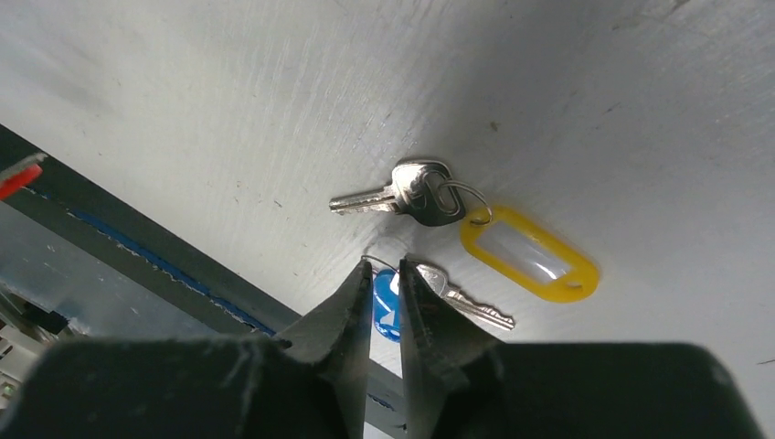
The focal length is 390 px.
1. From this vantage point, how far off is the blue tag located at (386, 279)?
[A] 9 centimeters
[B] 16 centimeters
[B] 16 centimeters
2. Sideways move to line up with the yellow-tagged key located at (507, 242), please.
[A] right: 4 centimeters
[B] left: 4 centimeters
[A] right: 4 centimeters
